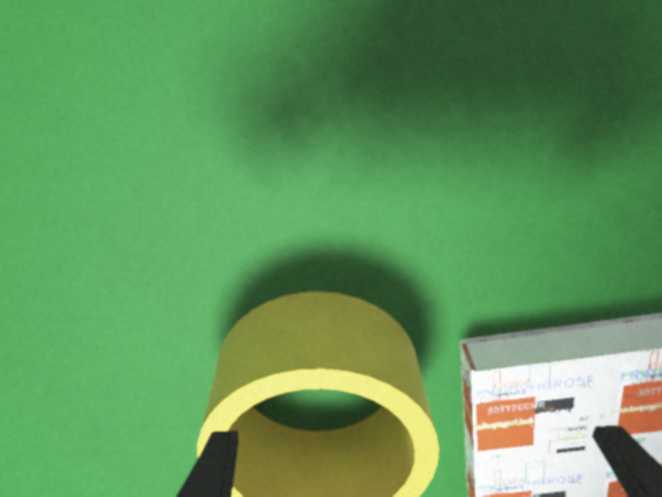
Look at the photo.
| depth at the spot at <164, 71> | 178 millimetres |
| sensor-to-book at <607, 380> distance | 225 millimetres |
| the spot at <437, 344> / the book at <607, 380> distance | 70 millimetres |
